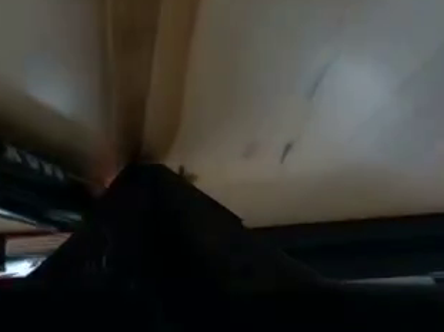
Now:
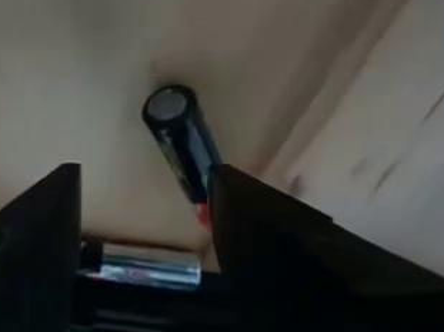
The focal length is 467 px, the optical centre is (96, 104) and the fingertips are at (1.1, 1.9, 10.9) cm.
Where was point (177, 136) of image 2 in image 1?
out of view
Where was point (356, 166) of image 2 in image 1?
[245, 150]
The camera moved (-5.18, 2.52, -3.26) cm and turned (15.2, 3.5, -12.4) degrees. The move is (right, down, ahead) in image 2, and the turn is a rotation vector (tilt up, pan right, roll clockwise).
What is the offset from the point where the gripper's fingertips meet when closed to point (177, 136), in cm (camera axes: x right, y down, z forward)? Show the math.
Same point in image 1: out of view, so can't triangulate
Depth by eye ≈ 10.9 cm
Right of the camera = (x - centre x) * depth / focal length = (177 - 96) * 10.9 / 467 = 1.9 cm
Down from the camera = (y - centre y) * depth / focal length = (136 - 104) * 10.9 / 467 = 0.7 cm
Offset = (right, down, depth) - fingertips = (1.9, 0.7, 10.9) - (1.1, 1.9, 10.9) = (0.8, -1.2, 0.0) cm
Between the fingers? maybe
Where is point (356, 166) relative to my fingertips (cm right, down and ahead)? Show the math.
Same point in image 1: (245, 150)
Lens distortion: small
With the camera's turn undone = (245, 150) rotated by (-15.2, -3.5, 12.4) degrees = (196, 309)
Parallax in x = 196 - 356 = -160 px
Pixels from centre = 196 - 96 = 100 px
Depth = (focal length * move right - pixels from centre * move ahead) / parallax = (467 * (-5.18) - 100 * (-3.26)) / (-160) = (-2419.06 - (-326)) / (-160) = -2093.06 / (-160) = 13.1 cm
Right of the camera = (x - centre x) * depth / focal length = (356 - 96) * 13.1 / 467 = 7.3 cm
Down from the camera = (y - centre y) * depth / focal length = (166 - 104) * 13.1 / 467 = 1.7 cm
Offset = (right, down, depth) - fingertips = (7.3, 1.7, 13.1) - (1.1, 1.9, 10.9) = (6.2, -0.2, 2.2) cm
Between the fingers? no
